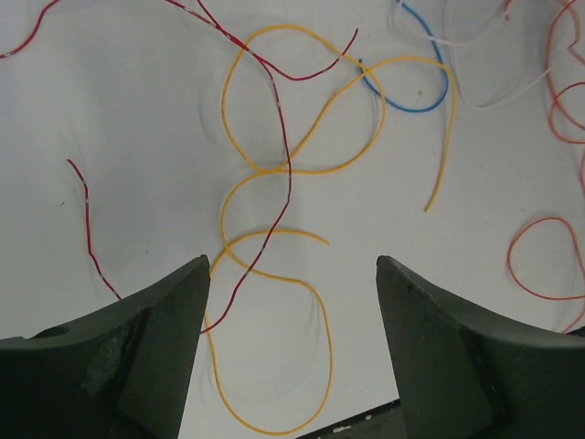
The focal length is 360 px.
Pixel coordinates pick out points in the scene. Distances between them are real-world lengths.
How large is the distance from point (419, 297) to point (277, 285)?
168 mm

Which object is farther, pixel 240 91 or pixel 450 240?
pixel 450 240

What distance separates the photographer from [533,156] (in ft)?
1.01

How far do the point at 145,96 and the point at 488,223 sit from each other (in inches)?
11.15

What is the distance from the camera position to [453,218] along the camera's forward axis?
294mm

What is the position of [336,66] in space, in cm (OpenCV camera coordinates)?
(2.9, -10.9, 24.8)

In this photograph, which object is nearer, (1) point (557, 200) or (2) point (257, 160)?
(2) point (257, 160)

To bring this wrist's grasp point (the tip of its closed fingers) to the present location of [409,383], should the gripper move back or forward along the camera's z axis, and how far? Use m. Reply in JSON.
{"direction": "back", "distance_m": 0.040}

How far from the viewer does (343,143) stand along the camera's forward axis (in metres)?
0.26

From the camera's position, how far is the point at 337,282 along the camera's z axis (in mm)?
272

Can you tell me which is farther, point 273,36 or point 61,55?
point 273,36

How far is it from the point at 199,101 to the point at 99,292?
137 millimetres

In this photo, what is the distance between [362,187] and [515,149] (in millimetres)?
147

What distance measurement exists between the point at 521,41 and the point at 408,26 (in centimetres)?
10.6

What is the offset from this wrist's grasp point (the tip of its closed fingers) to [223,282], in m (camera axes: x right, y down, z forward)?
(-0.048, 0.024, 0.098)

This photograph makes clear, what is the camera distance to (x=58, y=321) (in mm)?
221

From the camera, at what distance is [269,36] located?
0.764ft

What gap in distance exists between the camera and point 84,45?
205 mm

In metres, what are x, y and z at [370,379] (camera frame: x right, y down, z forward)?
(0.062, 0.129, 0.293)

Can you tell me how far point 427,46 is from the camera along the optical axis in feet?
0.87

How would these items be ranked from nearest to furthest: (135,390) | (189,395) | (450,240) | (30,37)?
(135,390)
(30,37)
(189,395)
(450,240)

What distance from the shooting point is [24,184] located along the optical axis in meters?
0.21

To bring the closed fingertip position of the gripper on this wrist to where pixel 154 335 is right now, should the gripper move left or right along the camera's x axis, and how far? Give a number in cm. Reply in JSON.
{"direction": "left", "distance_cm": 3.6}

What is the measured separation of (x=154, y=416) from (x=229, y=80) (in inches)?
7.80

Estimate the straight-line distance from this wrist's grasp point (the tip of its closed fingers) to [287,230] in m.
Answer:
0.11

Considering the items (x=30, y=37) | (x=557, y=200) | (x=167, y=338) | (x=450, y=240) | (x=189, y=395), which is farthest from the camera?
(x=557, y=200)

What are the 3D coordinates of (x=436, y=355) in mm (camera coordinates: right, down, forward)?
(35, 33, 88)
